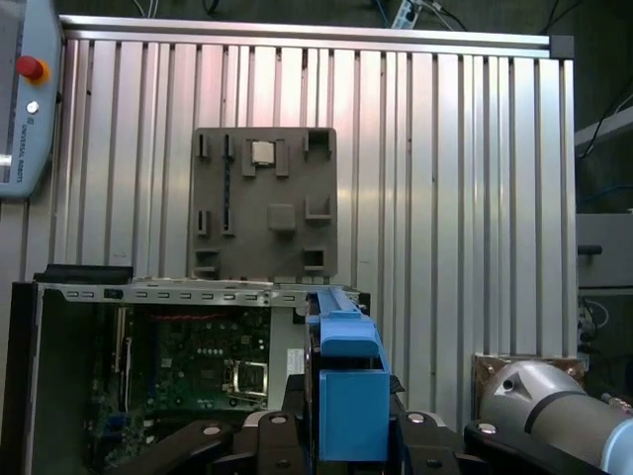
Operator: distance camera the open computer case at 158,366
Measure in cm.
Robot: The camera is 54.0 centimetres from the open computer case at 158,366.
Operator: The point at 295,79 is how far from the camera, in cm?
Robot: The point at 295,79 sits about 58.9 centimetres away.
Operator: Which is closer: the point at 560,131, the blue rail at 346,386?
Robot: The blue rail at 346,386 is nearer the lens.
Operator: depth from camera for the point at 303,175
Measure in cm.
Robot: That's 57.1 centimetres.
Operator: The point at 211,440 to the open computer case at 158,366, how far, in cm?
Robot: roughly 49.1 centimetres
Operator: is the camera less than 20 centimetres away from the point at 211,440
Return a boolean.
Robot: True
